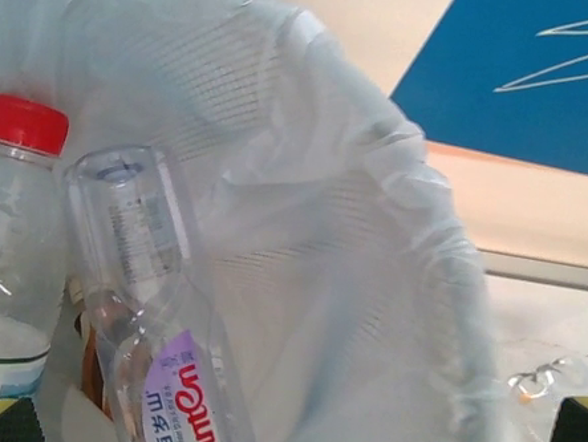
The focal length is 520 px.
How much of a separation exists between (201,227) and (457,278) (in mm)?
134

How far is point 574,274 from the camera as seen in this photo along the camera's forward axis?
53.6 centimetres

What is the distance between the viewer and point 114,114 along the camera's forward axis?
0.731 ft

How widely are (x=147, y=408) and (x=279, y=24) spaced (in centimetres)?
15.0

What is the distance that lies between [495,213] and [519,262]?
8.7 cm

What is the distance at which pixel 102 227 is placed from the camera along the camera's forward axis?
8.98 inches

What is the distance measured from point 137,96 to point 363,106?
0.326 feet

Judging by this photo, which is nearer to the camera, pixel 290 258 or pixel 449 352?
pixel 449 352

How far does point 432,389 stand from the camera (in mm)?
139

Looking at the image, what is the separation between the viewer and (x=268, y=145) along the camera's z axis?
194 mm

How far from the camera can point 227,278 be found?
0.867ft

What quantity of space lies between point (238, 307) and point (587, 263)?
437 millimetres

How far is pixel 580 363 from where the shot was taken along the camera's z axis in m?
0.484

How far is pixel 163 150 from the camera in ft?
0.756

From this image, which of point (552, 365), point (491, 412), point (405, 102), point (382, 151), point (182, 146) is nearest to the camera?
point (491, 412)

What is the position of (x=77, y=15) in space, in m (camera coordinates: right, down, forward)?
(-0.077, -0.073, 0.185)

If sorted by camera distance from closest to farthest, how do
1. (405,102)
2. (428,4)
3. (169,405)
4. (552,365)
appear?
(169,405) → (428,4) → (405,102) → (552,365)

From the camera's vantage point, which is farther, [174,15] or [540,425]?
[540,425]

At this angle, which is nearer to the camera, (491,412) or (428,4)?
(491,412)

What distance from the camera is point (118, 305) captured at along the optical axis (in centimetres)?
21.8

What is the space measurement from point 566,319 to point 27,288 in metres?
0.477

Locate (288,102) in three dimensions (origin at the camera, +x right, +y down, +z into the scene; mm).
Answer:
(-2, -41, 181)

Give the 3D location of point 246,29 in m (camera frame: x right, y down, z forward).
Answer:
(-0.016, -0.064, 0.175)
